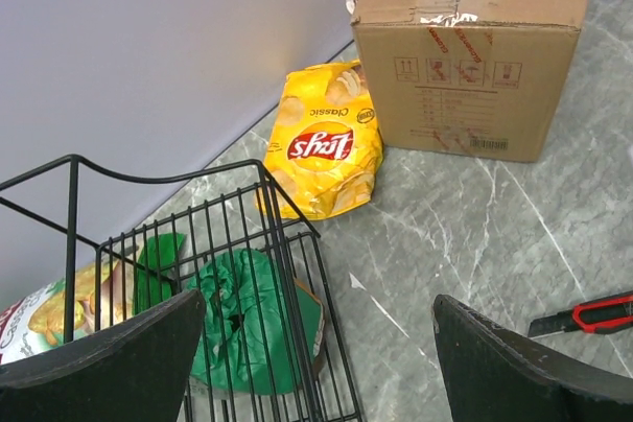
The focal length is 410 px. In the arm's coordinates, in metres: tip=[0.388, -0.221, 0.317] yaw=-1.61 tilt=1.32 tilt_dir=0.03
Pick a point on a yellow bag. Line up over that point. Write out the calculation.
Yellow bag: pixel (324, 157)
Where the gripper would land: (404, 390)
Error right in the picture: about -0.077 m
Error up in the picture: about 0.274 m
Picture right, in the arm's axes = (cos(yaw), sin(yaw)) = (cos(-1.61), sin(-1.61)) = (-0.039, -0.999)
Picture up, in the arm's axes = (-sin(yaw), cos(yaw)) = (0.999, -0.039)
Move = error right * picture right + error up * picture up = -0.077 * (-0.039, -0.999) + 0.274 * (0.999, -0.039) = (0.277, 0.066) m
Goal = tip + move = (0.388, -0.221) + (0.277, 0.066) = (0.665, -0.155) m
Length of the move = sqrt(0.277^2 + 0.066^2) = 0.285 m
Already lined up (within 0.02 m)? 0.285 >= 0.02, so no
